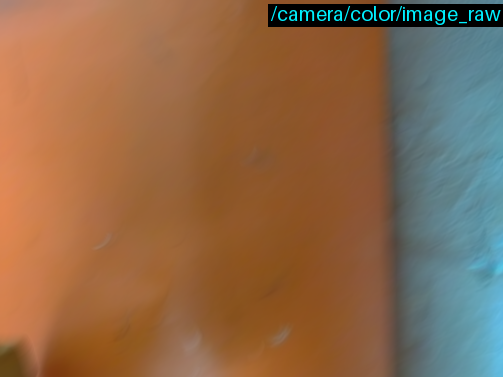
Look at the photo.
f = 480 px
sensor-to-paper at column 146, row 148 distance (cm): 9
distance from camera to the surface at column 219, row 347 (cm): 9
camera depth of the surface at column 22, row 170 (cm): 10
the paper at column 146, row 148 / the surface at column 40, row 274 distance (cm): 4
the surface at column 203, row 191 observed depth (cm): 8
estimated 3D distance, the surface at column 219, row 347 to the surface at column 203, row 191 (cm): 3
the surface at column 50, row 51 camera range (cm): 9
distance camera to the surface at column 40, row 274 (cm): 10
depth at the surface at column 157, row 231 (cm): 9
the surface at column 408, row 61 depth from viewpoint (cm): 12
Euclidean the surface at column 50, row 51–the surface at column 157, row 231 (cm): 4
